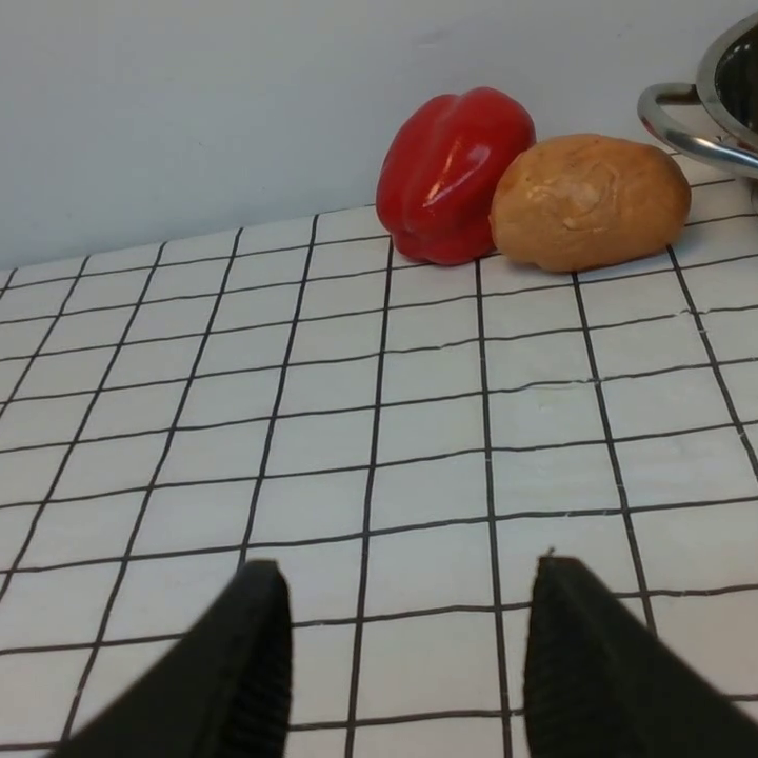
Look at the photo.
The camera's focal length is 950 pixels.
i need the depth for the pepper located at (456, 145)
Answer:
Roughly 45.3 centimeters from the viewpoint.
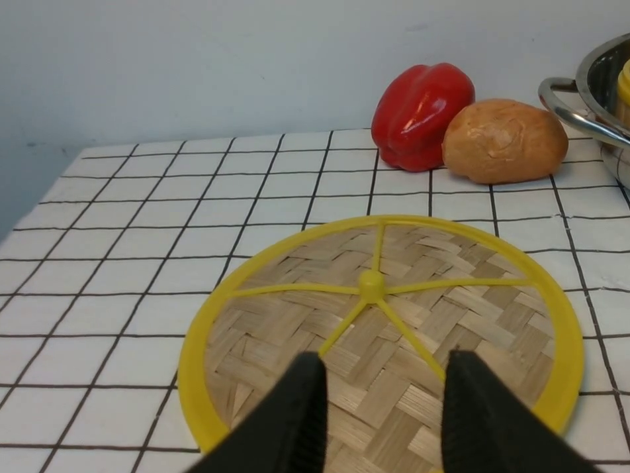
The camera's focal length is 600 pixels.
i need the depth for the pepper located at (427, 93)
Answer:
Roughly 45.4 centimeters from the viewpoint.
